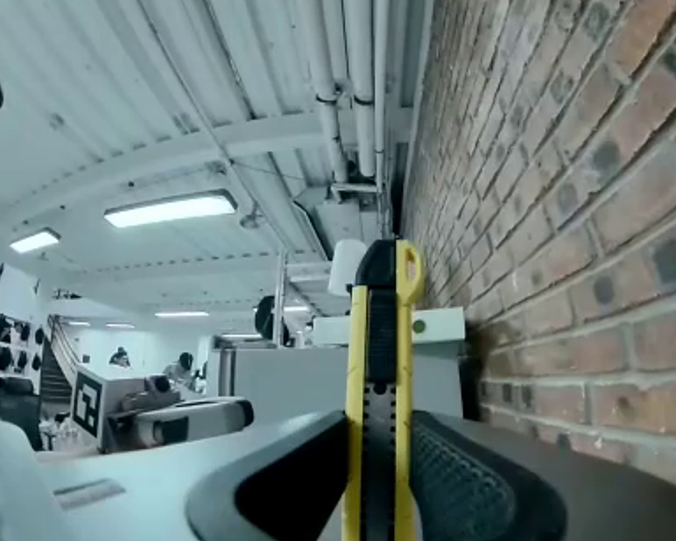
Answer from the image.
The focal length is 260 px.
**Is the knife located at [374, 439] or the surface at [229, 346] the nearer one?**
knife located at [374, 439]

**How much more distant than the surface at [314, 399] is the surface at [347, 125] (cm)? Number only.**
95.2

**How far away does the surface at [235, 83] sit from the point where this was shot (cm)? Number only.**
135.6

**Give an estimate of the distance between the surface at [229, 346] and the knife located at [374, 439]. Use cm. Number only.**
55.5

